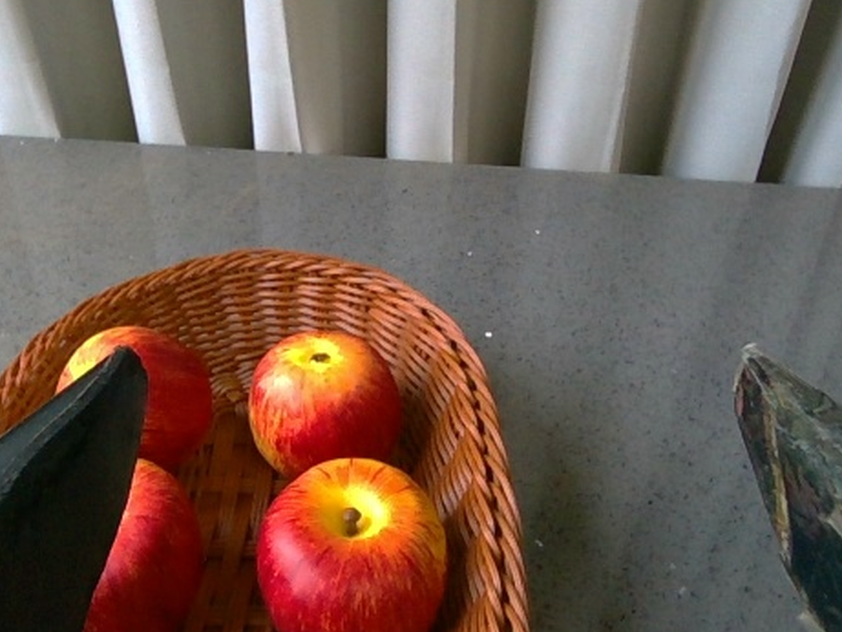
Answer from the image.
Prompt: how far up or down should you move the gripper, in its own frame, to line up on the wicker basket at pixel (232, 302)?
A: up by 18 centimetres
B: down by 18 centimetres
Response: B: down by 18 centimetres

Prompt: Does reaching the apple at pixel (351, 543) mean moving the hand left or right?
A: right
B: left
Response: B: left

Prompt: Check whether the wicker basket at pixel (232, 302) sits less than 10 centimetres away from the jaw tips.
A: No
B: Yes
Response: A: No

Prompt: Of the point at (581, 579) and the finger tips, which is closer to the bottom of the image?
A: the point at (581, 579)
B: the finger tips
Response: A: the point at (581, 579)

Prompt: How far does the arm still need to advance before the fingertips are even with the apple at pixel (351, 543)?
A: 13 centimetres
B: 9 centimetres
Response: B: 9 centimetres

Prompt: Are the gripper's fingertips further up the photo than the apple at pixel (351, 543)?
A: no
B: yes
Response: B: yes

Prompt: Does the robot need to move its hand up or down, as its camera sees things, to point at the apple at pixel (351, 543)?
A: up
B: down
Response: B: down

